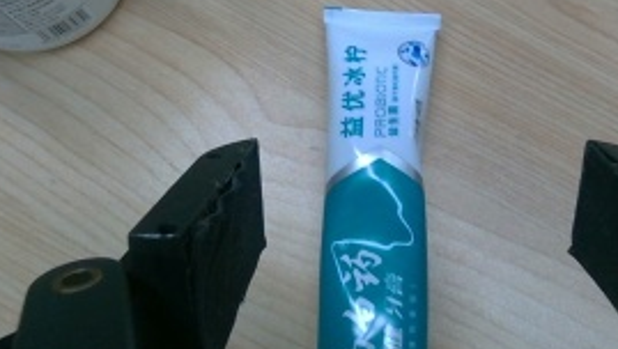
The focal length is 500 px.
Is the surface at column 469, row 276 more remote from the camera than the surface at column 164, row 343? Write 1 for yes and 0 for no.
1
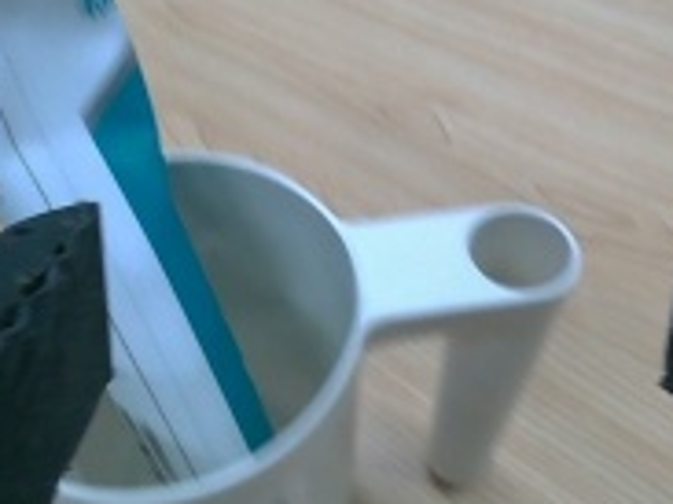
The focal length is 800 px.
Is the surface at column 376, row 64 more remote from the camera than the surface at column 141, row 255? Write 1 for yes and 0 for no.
1
